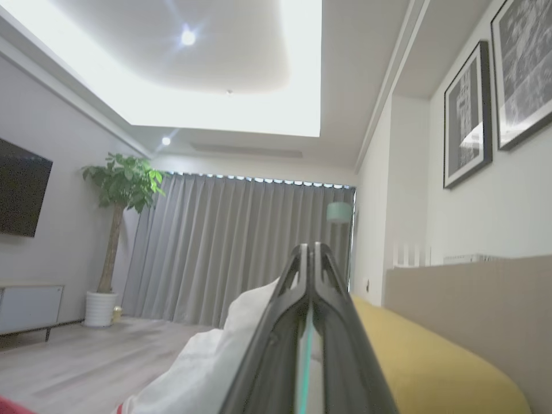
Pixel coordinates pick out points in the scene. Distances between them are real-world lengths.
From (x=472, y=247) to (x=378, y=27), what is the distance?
4.965 feet

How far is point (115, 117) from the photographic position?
354.8 cm

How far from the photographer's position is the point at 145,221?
424.6 centimetres

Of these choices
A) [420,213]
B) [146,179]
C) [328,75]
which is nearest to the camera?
[420,213]

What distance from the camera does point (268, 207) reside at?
405.2 cm

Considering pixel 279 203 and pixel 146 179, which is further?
pixel 279 203

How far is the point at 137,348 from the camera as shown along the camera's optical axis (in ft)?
8.39

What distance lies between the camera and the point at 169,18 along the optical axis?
218.9cm

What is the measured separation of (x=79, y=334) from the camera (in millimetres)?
2799

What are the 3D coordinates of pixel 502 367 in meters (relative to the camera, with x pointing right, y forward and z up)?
(0.483, 0.519, -0.341)

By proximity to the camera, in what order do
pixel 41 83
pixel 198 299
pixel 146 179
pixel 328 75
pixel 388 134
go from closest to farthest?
pixel 388 134
pixel 328 75
pixel 41 83
pixel 146 179
pixel 198 299

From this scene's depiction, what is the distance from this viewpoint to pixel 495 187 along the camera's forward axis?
3.530 ft

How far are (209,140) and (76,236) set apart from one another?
6.088 feet

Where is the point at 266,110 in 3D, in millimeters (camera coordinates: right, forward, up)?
(-92, 3110, 1012)

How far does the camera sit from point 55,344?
8.010 ft

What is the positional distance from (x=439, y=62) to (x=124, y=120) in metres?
3.36

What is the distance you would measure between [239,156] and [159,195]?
1.28 m

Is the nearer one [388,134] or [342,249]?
[388,134]

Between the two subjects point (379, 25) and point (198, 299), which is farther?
point (198, 299)

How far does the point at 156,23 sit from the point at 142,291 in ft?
10.46

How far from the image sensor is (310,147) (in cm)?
362.7

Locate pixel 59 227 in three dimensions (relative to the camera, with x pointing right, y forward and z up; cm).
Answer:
(-214.7, 300.7, -21.6)

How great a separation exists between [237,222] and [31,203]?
2.14 meters
